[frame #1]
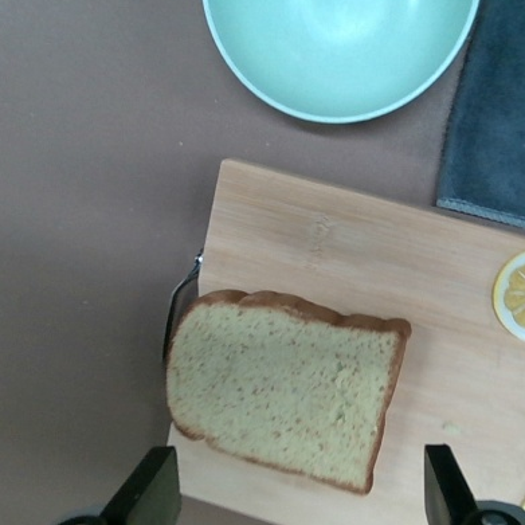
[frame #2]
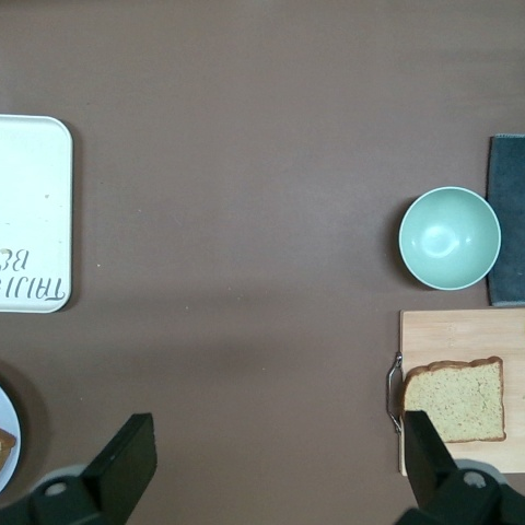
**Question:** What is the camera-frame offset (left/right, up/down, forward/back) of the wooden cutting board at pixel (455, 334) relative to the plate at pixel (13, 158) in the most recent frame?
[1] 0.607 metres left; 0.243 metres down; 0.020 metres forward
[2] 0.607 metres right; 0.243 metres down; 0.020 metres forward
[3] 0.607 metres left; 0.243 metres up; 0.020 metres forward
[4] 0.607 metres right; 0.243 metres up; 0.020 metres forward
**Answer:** [2]

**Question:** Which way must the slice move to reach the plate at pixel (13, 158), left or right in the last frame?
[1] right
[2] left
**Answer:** [2]

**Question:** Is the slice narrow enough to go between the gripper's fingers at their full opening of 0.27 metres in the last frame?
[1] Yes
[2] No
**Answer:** [1]

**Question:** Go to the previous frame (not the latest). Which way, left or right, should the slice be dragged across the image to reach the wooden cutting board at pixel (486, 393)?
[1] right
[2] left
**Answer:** [1]

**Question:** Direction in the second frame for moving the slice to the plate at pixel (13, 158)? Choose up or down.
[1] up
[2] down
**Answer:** [1]

